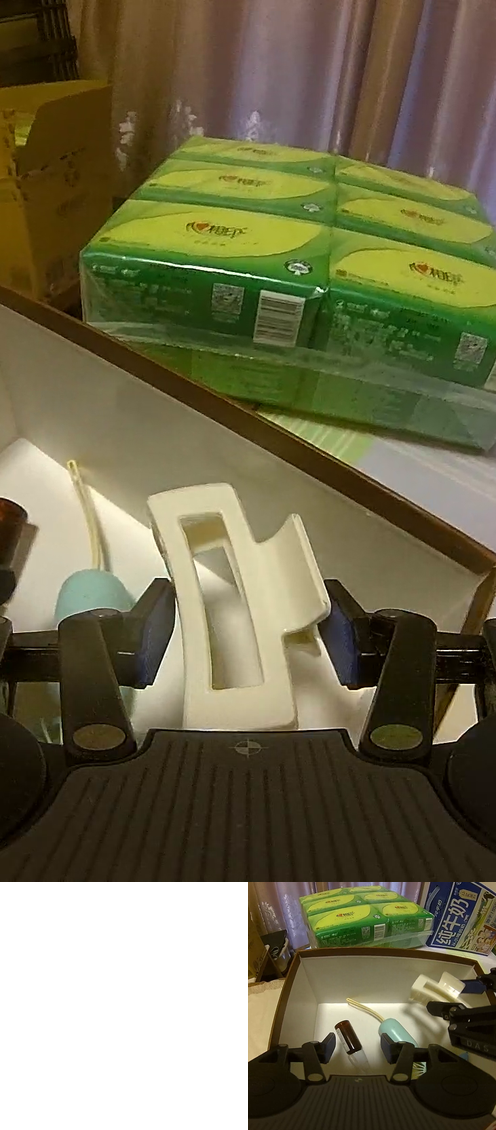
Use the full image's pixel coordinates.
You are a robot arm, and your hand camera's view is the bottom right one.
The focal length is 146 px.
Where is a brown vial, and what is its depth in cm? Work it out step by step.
Position in the image: (349, 1038)
Edge pixels: (340, 1021), (355, 1052)
Size in pixels = sqrt((355 - 340)**2 + (1052 - 1021)**2) = 34 px
Physical size ~ 4.8 cm
Depth = focal length * physical size / size in pixels = 146 * 4.8 / 34 = 20.6 cm
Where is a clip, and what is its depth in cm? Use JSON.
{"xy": [430, 991], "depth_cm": 16.0}
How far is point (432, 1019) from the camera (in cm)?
23.0
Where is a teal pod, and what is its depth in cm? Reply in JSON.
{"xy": [396, 1031], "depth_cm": 19.4}
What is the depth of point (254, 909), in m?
0.872
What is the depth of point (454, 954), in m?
0.332
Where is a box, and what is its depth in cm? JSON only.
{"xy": [297, 985], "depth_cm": 15.0}
